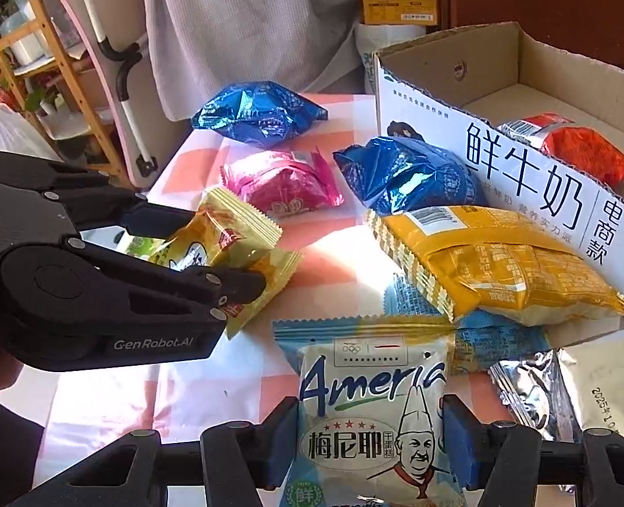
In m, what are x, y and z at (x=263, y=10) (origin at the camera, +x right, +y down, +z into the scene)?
(-0.089, -0.391, 0.620)

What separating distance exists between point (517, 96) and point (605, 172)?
0.158m

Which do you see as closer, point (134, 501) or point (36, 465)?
point (134, 501)

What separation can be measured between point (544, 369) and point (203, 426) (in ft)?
0.583

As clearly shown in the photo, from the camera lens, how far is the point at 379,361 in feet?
0.445

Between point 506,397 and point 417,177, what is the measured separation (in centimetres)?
12.1

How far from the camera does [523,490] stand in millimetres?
59

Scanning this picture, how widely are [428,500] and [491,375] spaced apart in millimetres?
99

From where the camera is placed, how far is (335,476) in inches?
4.72

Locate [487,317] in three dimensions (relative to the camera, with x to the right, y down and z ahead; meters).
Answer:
(0.085, 0.031, 0.198)

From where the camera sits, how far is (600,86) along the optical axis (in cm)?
30.8

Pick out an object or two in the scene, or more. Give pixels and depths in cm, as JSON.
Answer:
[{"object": "pale blue Ameria biscuit packet", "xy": [371, 422], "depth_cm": 12.7}, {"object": "silver pouch", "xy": [603, 393], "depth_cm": 15.2}, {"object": "red packet", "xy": [580, 149], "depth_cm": 24.1}]

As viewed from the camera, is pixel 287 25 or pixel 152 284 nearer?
pixel 152 284

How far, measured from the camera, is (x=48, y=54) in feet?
2.271

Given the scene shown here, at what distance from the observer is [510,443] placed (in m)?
0.076

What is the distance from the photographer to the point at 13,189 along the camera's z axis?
0.494 feet

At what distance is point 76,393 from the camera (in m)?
0.253

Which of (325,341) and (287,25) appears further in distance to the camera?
(287,25)
